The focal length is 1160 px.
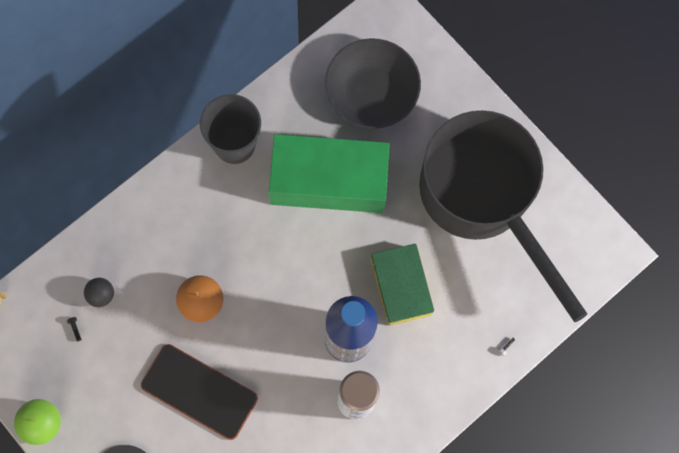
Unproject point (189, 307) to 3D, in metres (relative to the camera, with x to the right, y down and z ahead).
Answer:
(-0.209, 0.113, 1.620)

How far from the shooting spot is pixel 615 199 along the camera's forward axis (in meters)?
2.651

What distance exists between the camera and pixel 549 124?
106.00 inches

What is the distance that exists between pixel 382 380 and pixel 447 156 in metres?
0.349

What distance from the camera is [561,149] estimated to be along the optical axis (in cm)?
267.8

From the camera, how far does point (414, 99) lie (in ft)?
5.683

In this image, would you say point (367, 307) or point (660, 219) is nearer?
point (367, 307)

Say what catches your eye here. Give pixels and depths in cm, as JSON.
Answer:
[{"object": "bottle", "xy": [350, 328], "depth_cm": 148.8}, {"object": "pot", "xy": [489, 187], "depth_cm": 172.9}]

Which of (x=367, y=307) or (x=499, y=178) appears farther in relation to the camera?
(x=499, y=178)

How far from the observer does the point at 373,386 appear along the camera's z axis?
1.521m

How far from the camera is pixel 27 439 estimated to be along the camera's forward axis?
1.581 meters

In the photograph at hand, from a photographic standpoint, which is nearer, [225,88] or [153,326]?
[153,326]

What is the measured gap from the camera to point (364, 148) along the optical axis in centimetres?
167.1

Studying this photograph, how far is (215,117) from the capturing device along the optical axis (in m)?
1.694

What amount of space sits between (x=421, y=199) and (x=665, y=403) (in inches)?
43.01

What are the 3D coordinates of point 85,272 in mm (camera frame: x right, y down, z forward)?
(-368, 66, 1686)

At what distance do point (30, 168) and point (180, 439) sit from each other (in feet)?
2.277

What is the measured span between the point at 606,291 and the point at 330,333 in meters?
0.442
